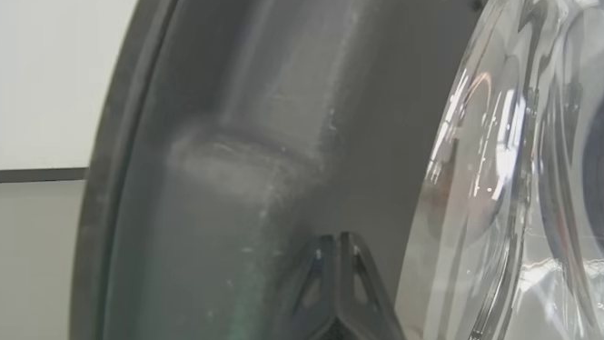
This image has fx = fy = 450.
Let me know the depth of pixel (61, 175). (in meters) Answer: Approximately 1.418m.
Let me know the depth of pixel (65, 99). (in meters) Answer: Approximately 1.322m.
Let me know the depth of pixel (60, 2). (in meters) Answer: Approximately 1.212m.
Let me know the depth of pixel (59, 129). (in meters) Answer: Approximately 1.359m.
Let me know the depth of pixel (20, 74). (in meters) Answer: Approximately 1.290m.
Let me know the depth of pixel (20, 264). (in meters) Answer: Approximately 1.020m.
